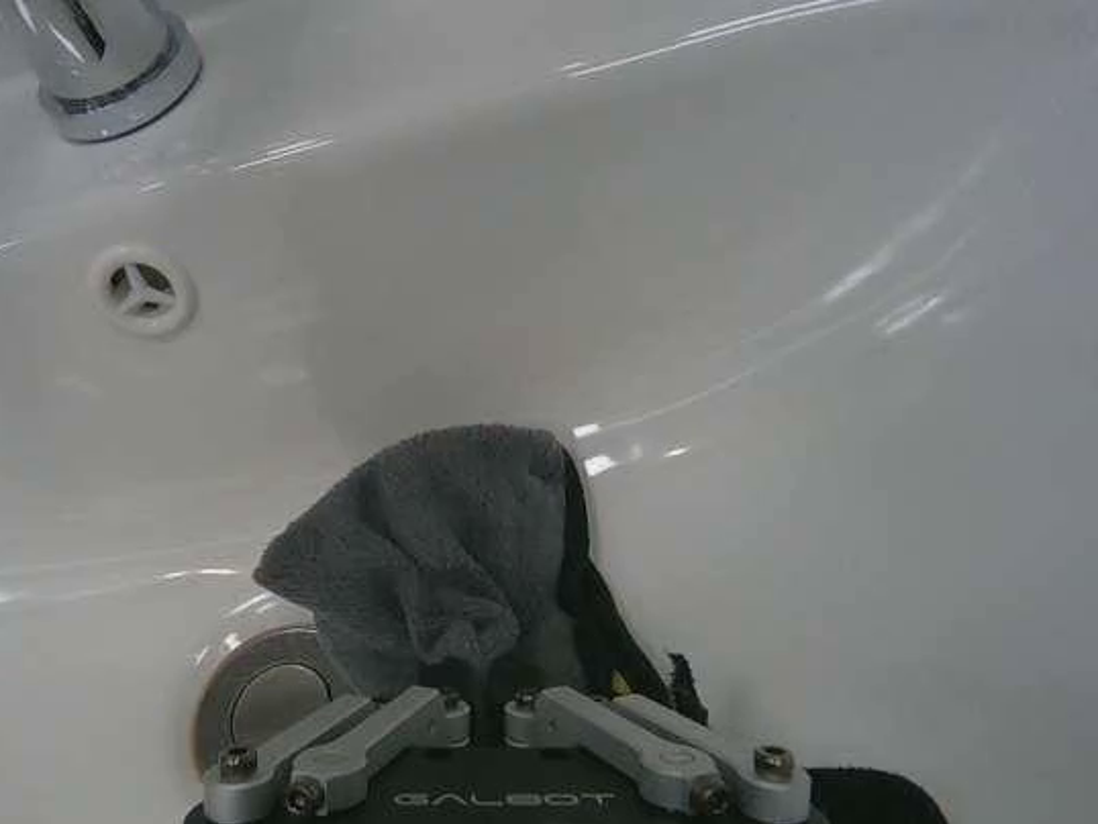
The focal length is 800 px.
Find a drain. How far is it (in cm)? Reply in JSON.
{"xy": [145, 294], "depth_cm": 23.4}
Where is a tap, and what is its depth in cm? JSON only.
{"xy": [113, 62], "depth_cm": 22.6}
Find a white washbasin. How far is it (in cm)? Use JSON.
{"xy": [766, 249], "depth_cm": 22.7}
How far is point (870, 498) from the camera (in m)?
0.236
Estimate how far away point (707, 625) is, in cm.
23.8
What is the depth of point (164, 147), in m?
0.227
